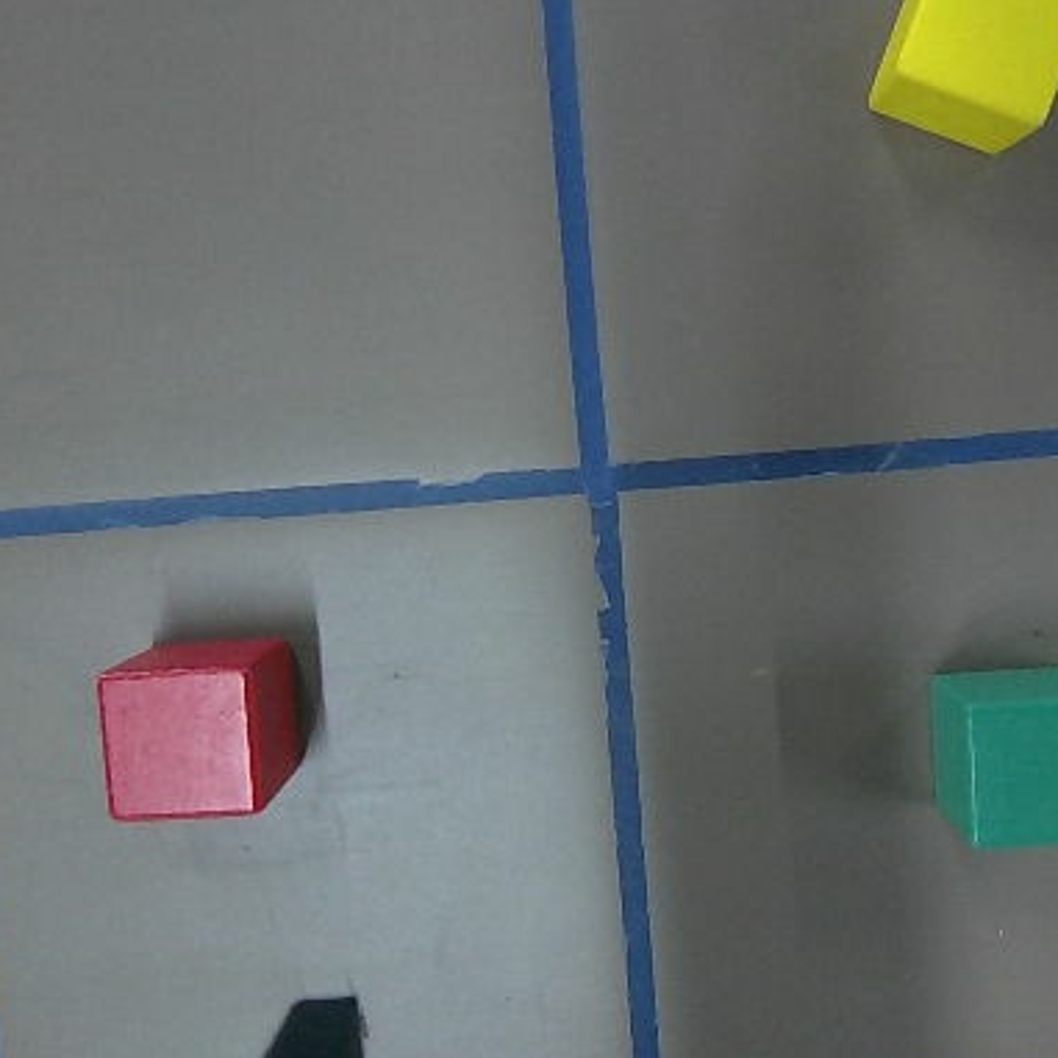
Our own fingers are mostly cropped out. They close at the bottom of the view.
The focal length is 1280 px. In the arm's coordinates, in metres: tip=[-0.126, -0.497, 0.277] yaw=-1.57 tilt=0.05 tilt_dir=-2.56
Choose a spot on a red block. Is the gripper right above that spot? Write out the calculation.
Red block: pixel (204, 740)
Where the gripper would land: (660, 603)
Error right in the picture ≈ -0.140 m
Error up in the picture ≈ -0.030 m
Picture right, in the arm's axes = (cos(yaw), sin(yaw)) = (cos(-1.57), sin(-1.57)) = (0.001, -1.000)
Picture up, in the arm's axes = (-sin(yaw), cos(yaw)) = (1.000, 0.001)
Move = error right * picture right + error up * picture up = -0.140 * (0.001, -1.000) + (-0.030) * (1.000, 0.001) = (-0.030, 0.140) m
New position = tip + move = (-0.126, -0.497) + (-0.030, 0.140) = (-0.156, -0.357) m
Length of the move = sqrt((-0.030)^2 + 0.140^2) = 0.143 m
Lined up (within 0.02 m)? 0.143 >= 0.02, so no
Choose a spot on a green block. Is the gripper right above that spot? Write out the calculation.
Green block: pixel (1023, 734)
Where the gripper would land: (660, 603)
Error right in the picture ≈ 0.112 m
Error up in the picture ≈ -0.035 m
Picture right, in the arm's axes = (cos(yaw), sin(yaw)) = (cos(-1.57), sin(-1.57)) = (0.001, -1.000)
Picture up, in the arm's axes = (-sin(yaw), cos(yaw)) = (1.000, 0.001)
Move = error right * picture right + error up * picture up = 0.112 * (0.001, -1.000) + (-0.035) * (1.000, 0.001) = (-0.035, -0.112) m
New position = tip + move = (-0.126, -0.497) + (-0.035, -0.112) = (-0.161, -0.609) m
Length of the move = sqrt((-0.035)^2 + (-0.112)^2) = 0.117 m
Lined up (within 0.02 m)? 0.117 >= 0.02, so no
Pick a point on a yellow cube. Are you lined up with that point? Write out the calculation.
Yellow cube: pixel (987, 26)
Where the gripper would land: (660, 603)
Error right in the picture ≈ 0.095 m
Error up in the picture ≈ 0.179 m
Picture right, in the arm's axes = (cos(yaw), sin(yaw)) = (cos(-1.57), sin(-1.57)) = (0.001, -1.000)
Picture up, in the arm's axes = (-sin(yaw), cos(yaw)) = (1.000, 0.001)
Move = error right * picture right + error up * picture up = 0.095 * (0.001, -1.000) + 0.179 * (1.000, 0.001) = (0.179, -0.095) m
New position = tip + move = (-0.126, -0.497) + (0.179, -0.095) = (0.053, -0.592) m
Length of the move = sqrt(0.179^2 + (-0.095)^2) = 0.203 m
Lined up (within 0.02 m)? 0.203 >= 0.02, so no
